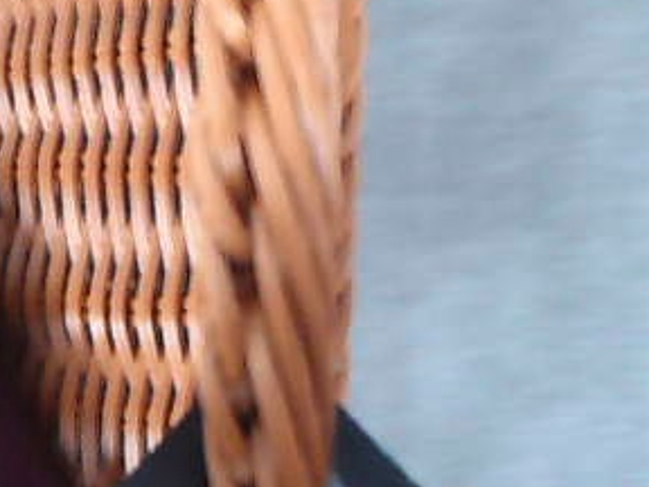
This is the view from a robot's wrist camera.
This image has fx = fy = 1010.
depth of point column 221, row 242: 99 millimeters
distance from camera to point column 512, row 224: 191 millimeters
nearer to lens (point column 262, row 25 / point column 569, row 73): Point column 262, row 25
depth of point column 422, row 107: 194 millimeters
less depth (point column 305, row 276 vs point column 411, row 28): Point column 305, row 276
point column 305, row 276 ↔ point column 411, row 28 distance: 106 millimeters
